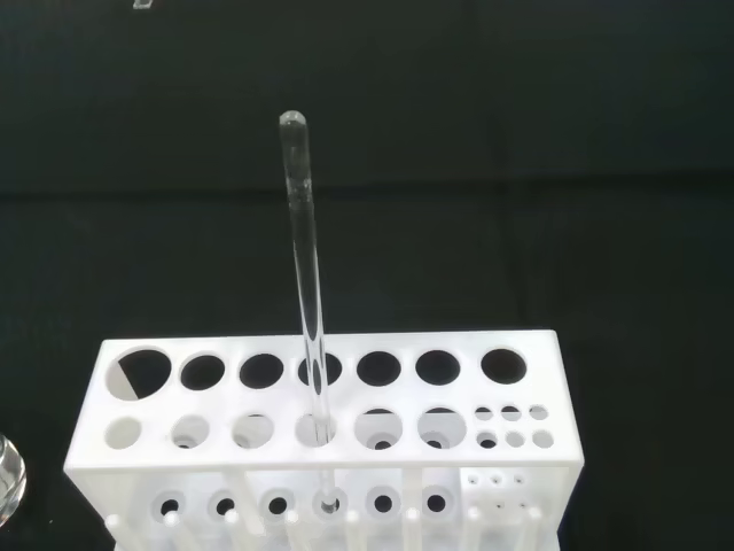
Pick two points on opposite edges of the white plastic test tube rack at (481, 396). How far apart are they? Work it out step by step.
Actual span ≈ 22.6 cm
Edge pixels: (71, 440), (579, 440)
Span in pixels = 579 - 71 = 508 px
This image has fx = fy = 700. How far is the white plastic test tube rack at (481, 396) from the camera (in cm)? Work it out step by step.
Distance from the camera = focal length × actual span / span in pixels = 700 × 22.6 / 508 = 31.1 cm
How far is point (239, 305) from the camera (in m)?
0.480
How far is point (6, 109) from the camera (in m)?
0.640
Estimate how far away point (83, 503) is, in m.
0.391
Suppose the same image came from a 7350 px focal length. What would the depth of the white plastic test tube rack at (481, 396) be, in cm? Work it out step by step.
Distance from the camera = focal length × actual span / span in pixels = 7350 × 22.6 / 508 = 327.0 cm
